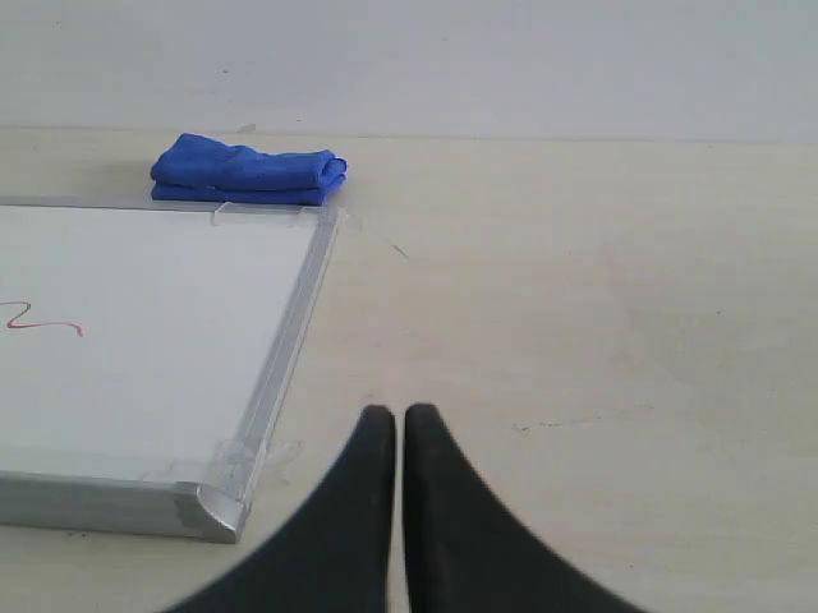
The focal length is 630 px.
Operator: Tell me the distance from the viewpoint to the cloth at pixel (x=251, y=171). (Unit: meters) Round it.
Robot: 0.53 m
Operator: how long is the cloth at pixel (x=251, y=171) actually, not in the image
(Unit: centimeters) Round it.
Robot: 16 cm
